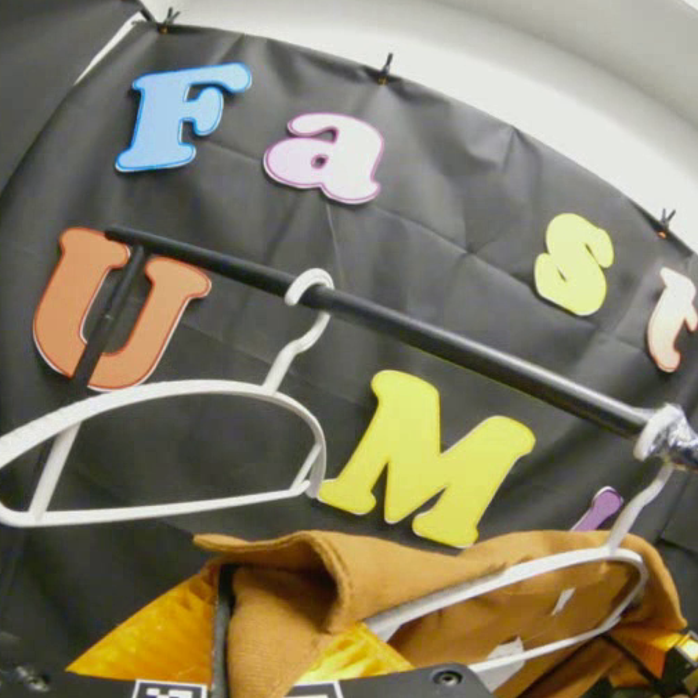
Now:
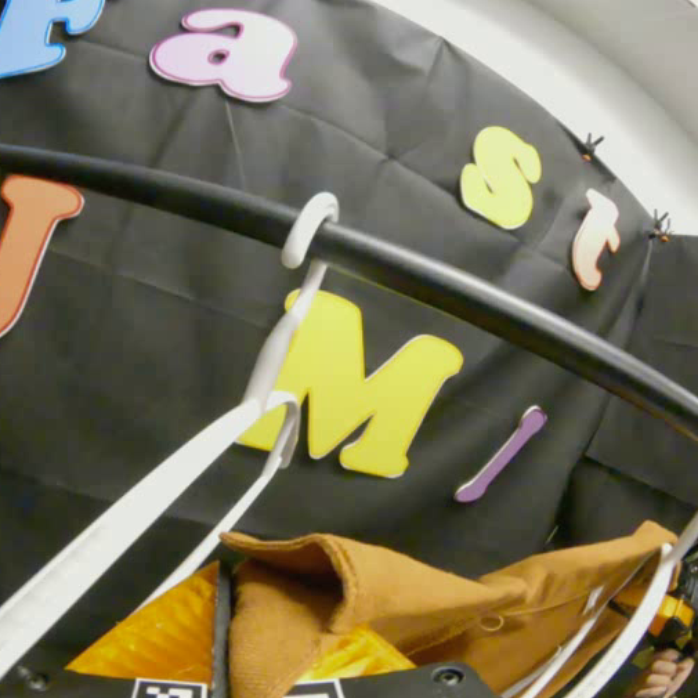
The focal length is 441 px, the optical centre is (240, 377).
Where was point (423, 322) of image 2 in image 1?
[498, 404]
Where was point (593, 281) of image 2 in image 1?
[671, 362]
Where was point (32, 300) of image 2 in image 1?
[163, 361]
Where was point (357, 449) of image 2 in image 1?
[429, 518]
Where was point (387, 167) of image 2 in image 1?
[467, 262]
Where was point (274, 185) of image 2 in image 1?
[366, 281]
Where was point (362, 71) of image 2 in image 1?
[442, 168]
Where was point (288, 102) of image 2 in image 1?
[378, 203]
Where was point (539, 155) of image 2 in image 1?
[611, 239]
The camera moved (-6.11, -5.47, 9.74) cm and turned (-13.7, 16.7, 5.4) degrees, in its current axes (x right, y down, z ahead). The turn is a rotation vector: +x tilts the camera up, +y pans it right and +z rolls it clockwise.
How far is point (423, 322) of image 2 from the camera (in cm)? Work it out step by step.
In image 1: (498, 404)
Lens distortion: too large to triangulate
Estimated depth ≈ 64.9 cm
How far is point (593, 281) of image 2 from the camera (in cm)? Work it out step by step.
In image 1: (671, 362)
Lens distortion: too large to triangulate
Estimated depth ≈ 67.5 cm
